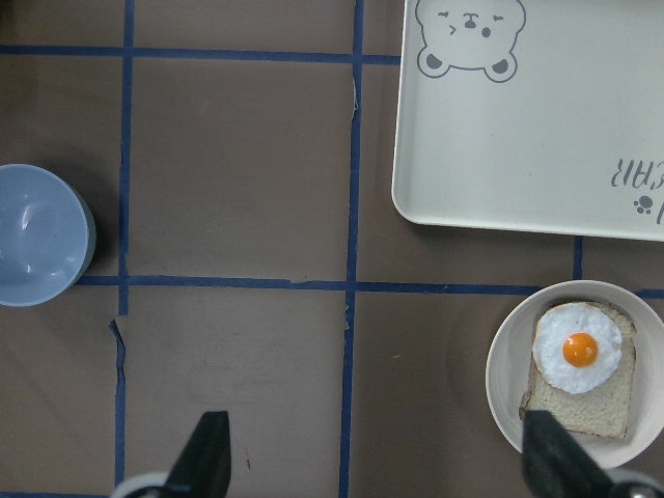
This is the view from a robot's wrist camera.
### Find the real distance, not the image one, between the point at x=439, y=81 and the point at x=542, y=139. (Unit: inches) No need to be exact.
5 inches

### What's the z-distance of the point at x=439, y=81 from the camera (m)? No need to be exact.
0.50 metres

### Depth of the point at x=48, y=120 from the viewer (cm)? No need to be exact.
50 centimetres

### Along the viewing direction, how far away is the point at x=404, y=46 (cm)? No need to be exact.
50 centimetres

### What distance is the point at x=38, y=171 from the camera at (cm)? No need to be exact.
46 centimetres

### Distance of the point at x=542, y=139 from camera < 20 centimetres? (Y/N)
N

